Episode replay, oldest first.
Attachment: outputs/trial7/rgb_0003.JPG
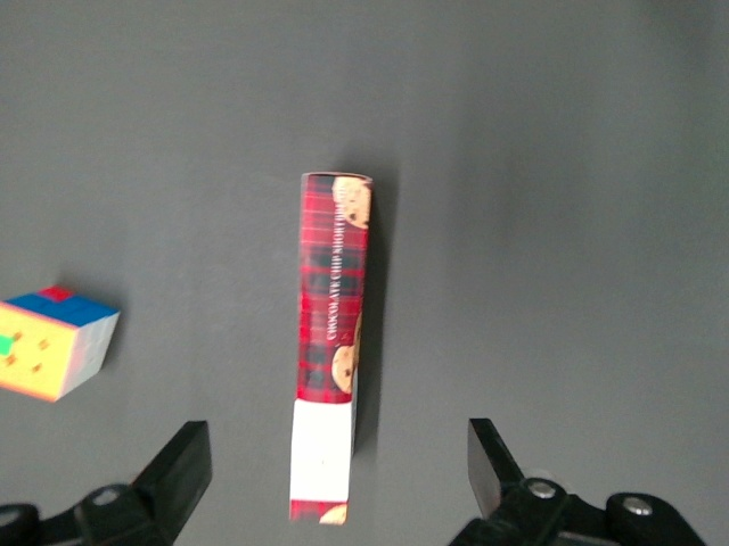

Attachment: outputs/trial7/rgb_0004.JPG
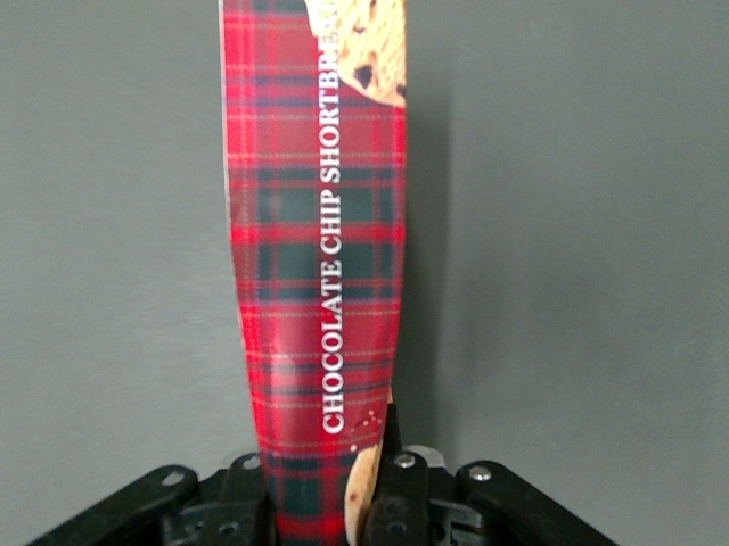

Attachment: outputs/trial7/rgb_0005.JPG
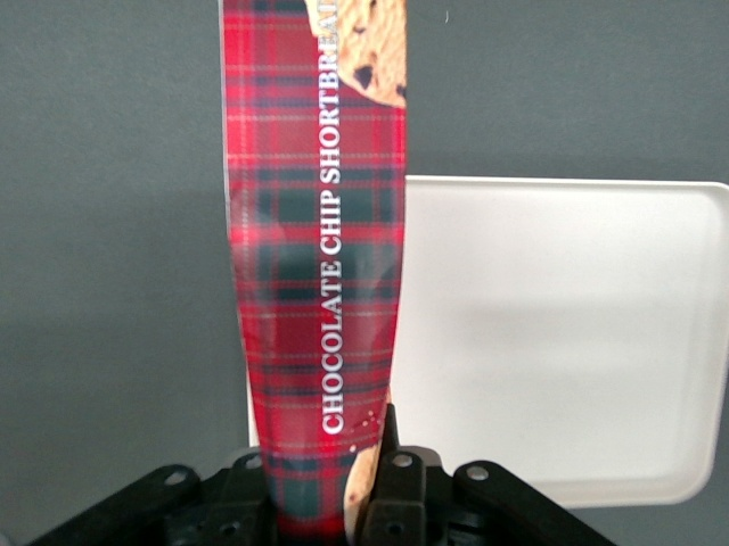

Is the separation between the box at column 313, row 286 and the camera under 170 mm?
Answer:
Yes.
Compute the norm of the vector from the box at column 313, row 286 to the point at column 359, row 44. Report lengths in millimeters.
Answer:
About 57 mm.
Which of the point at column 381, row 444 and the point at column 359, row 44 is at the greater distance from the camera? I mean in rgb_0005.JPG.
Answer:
The point at column 381, row 444.
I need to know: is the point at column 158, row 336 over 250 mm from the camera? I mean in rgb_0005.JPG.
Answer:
Yes.
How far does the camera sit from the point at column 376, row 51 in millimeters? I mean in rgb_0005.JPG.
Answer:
About 103 mm.
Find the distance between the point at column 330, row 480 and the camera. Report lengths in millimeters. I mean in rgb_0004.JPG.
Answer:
About 105 mm.
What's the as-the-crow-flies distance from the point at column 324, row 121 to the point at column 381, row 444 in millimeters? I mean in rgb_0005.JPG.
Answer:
About 88 mm.
